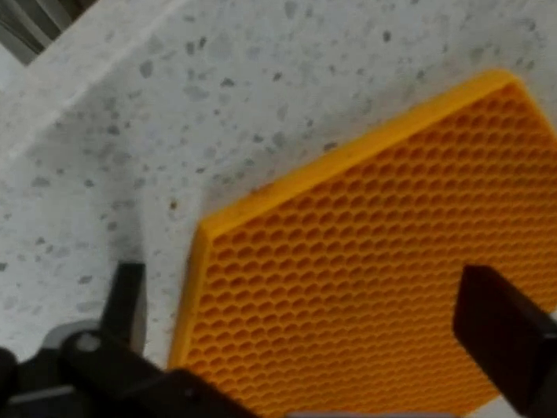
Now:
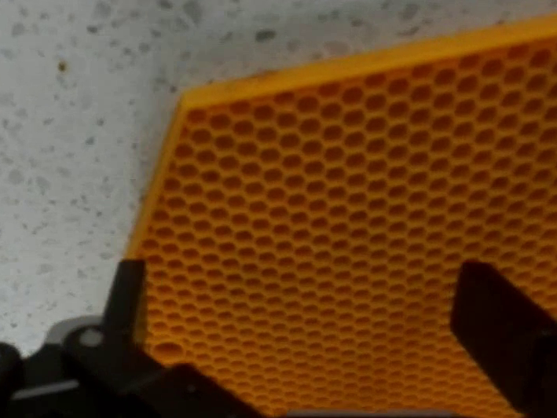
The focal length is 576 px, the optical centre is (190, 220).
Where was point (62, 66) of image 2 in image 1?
[172, 204]
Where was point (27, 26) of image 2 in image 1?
[146, 178]
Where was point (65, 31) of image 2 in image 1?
[178, 175]
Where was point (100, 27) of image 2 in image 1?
[206, 166]
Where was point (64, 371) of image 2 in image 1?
on the gripper
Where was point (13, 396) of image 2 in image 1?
on the gripper
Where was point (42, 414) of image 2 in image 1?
on the gripper
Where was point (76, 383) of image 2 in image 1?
on the gripper
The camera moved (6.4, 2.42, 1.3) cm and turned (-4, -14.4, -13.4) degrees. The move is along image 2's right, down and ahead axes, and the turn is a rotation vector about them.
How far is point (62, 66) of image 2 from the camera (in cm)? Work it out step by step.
In image 1: (172, 204)
Lens distortion: small
Without the rotation = (172, 204) rotated by (4, 14.4, 13.4) degrees = (327, 176)
Parallax in x = 327 - 62 = 265 px
Pixels from centre = 327 - 190 = 137 px
Depth = (focal length · move right - pixels from centre · move ahead) / parallax = (576 · 6.4 - 137 · 1.3) / 265 = (3686.4 - 178.1) / 265 = 3508.3 / 265 = 13.2 cm
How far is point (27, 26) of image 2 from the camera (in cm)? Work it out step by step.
In image 1: (146, 178)
Lens distortion: small
Without the rotation = (146, 178) rotated by (4, 14.4, 13.4) degrees = (307, 144)
Parallax in x = 307 - 27 = 280 px
Pixels from centre = 307 - 190 = 117 px
Depth = (focal length · move right - pixels from centre · move ahead) / parallax = (576 · 6.4 - 117 · 1.3) / 280 = (3686.4 - 152.1) / 280 = 3534.3 / 280 = 12.6 cm
